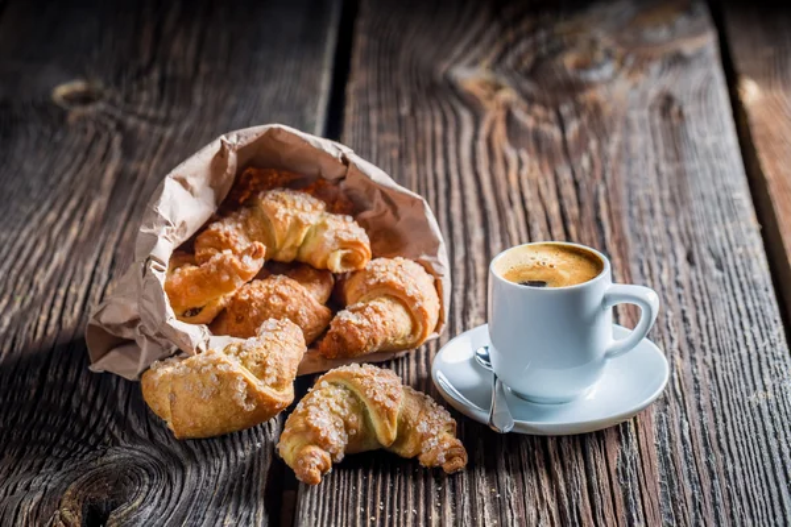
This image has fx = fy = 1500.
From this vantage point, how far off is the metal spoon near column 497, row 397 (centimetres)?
76.8 cm

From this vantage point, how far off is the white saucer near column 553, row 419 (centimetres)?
75.6 cm

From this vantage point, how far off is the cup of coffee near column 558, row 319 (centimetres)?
74.5 cm

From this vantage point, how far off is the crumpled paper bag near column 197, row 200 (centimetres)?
84.4 cm

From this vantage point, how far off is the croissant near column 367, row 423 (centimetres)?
74.4 cm

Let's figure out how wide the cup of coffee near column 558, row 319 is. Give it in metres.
0.083 m

